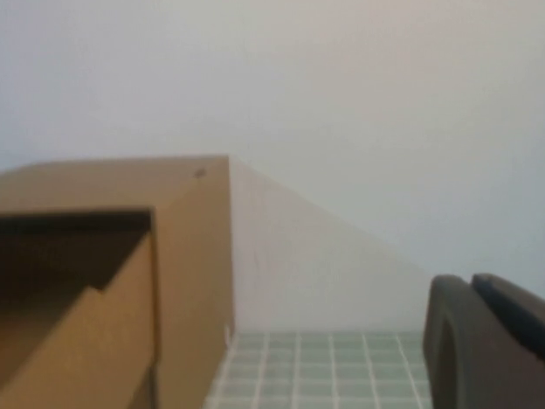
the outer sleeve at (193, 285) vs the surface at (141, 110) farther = surface at (141, 110)
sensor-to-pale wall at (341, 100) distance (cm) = 72.2
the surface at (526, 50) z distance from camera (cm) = 69.1
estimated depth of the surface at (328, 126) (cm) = 73.2
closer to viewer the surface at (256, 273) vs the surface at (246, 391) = surface at (246, 391)
